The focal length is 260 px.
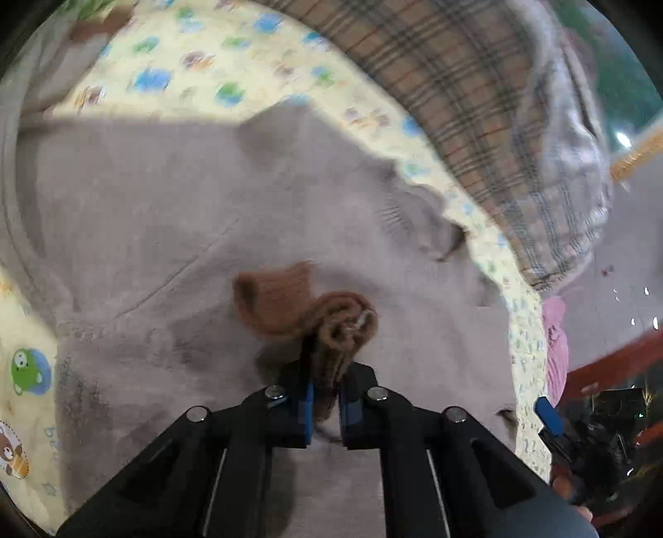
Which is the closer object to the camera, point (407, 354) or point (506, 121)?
point (407, 354)

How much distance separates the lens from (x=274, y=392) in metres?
0.08

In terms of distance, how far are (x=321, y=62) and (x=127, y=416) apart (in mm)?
359

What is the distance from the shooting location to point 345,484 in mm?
122

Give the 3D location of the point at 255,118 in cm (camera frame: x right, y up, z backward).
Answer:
(-5.4, 12.3, -16.3)

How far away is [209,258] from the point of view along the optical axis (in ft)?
0.44

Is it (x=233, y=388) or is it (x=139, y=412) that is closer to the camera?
(x=139, y=412)

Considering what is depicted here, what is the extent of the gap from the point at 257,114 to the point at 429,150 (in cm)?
27.2

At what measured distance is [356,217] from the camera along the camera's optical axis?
0.611 ft

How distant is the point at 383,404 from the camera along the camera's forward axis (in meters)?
0.07

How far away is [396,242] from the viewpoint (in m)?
0.22

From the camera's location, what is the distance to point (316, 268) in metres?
0.16

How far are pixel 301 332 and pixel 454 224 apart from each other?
285 millimetres

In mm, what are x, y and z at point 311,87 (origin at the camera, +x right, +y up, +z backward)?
(-15, 201, -214)

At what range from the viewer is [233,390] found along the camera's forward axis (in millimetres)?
115

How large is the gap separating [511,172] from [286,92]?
1.367 feet

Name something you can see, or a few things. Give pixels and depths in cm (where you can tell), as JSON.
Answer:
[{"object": "yellow cartoon-print sheet", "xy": [174, 70]}, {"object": "brown plaid blanket", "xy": [468, 83], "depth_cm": 24.3}, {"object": "pink cloth", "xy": [555, 352]}, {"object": "small beige garment", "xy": [174, 231], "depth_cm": 12.6}]

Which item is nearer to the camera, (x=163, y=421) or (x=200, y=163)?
(x=163, y=421)
